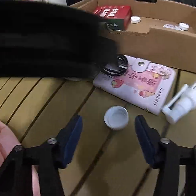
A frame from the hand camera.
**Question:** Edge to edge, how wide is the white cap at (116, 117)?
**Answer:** 3.0 centimeters.

